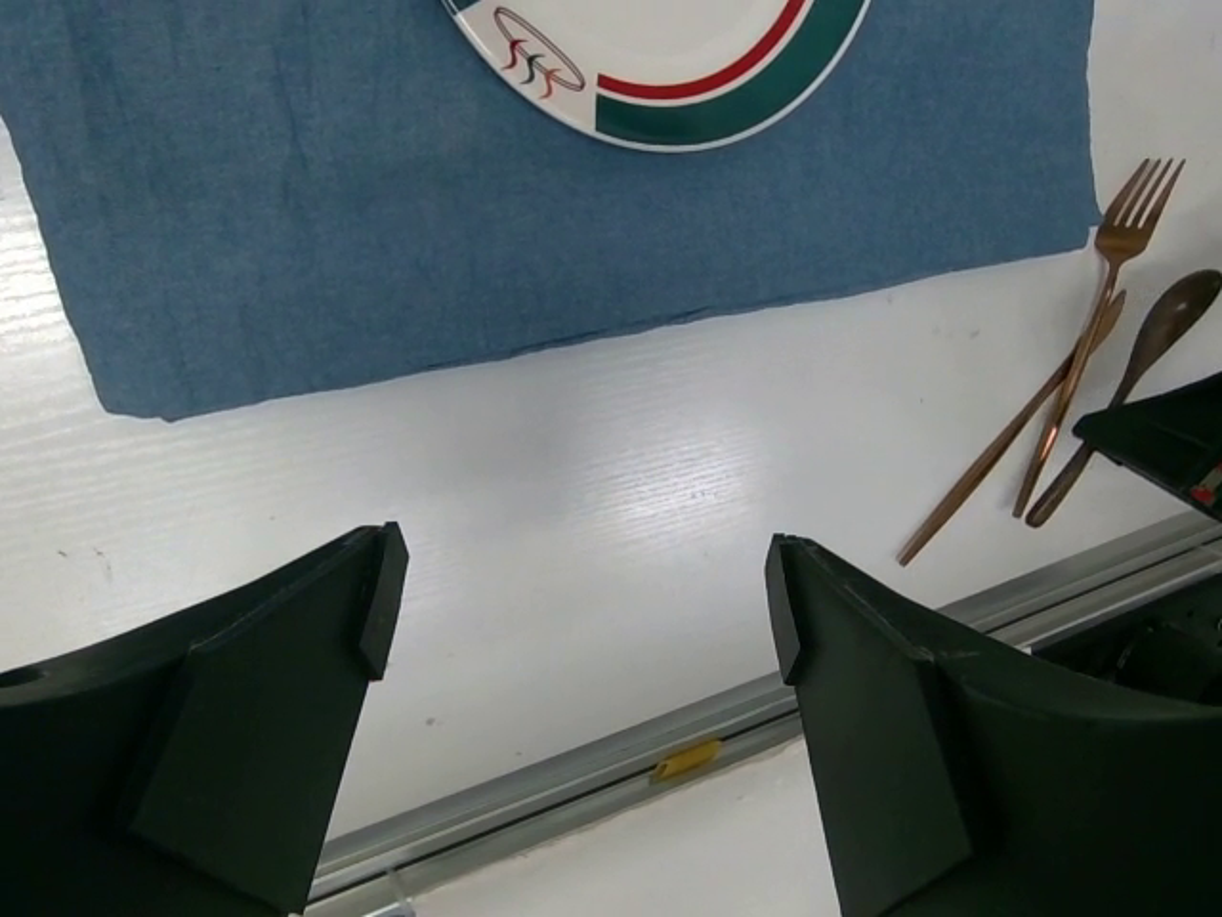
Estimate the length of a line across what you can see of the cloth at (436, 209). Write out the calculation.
True size ≈ 46.6 cm
Edge pixels: (37, 209), (1095, 209)
Size in pixels = 1095 - 37 = 1058 px
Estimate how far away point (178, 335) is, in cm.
26.8
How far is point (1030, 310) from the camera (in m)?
0.420
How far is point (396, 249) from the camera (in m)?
0.286
